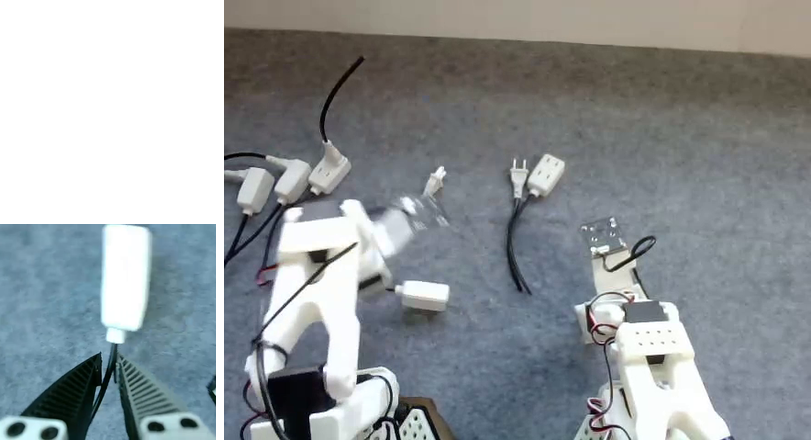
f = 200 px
Depth to the surface at (x=62, y=356), please. Answer in a sentence.

I'd say 18.6 centimetres.

Would the surface at (x=25, y=345) be farther from the viewpoint than the surface at (x=69, y=256)?

Yes.

What's the range from the camera to the surface at (x=28, y=429)? Tell me briefly.

Approximately 7.2 centimetres.

what depth is the surface at (x=72, y=277) at
Answer in a sentence.

The surface at (x=72, y=277) sits about 16.0 centimetres away.

Measured from the camera, is the surface at (x=210, y=316) farther than the surface at (x=26, y=431)?

Yes.

Measure the surface at (x=72, y=277) to the surface at (x=26, y=431), straight line. Tell me briefly.

Close to 11.8 centimetres.

Say how far the surface at (x=28, y=429) is from the surface at (x=69, y=256). Tell me briefly.

About 12.3 centimetres.

